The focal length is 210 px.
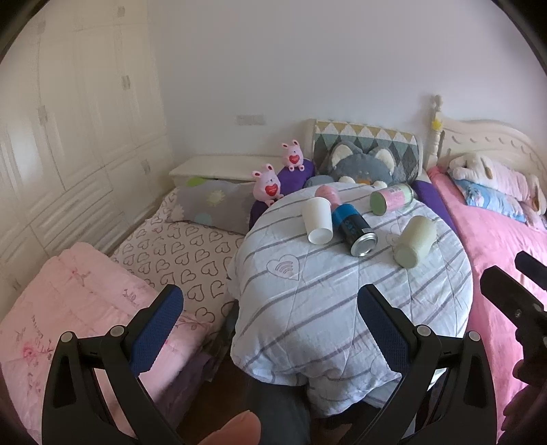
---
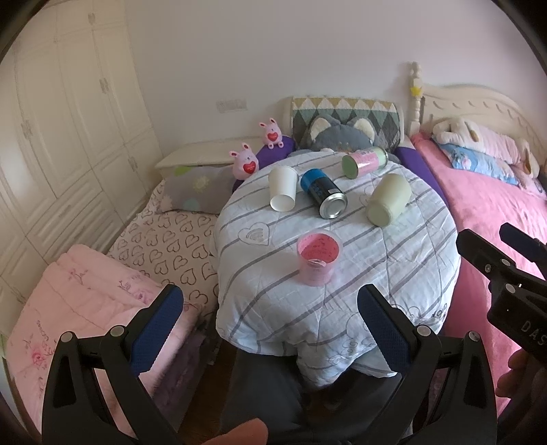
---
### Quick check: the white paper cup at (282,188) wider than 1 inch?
yes

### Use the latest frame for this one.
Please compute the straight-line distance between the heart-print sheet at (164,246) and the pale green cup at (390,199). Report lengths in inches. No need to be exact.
43 inches

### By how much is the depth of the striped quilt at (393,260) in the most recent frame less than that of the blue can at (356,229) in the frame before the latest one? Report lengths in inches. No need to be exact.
3 inches

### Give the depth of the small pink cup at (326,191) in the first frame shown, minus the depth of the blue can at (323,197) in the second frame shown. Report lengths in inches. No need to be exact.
4 inches

